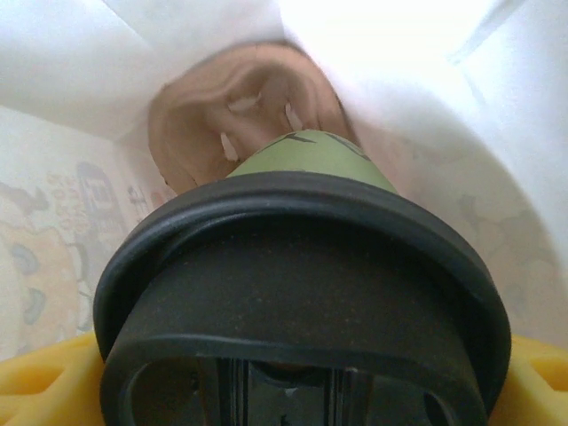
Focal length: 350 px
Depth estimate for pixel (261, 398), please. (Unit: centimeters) 7.7 cm
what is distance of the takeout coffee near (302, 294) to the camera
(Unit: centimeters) 5.1 cm
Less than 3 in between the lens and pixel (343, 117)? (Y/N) N
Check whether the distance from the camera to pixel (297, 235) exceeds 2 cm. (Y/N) Y
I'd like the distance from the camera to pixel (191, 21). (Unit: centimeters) 17.2 cm
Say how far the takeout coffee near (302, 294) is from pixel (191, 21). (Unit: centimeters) 17.0 cm
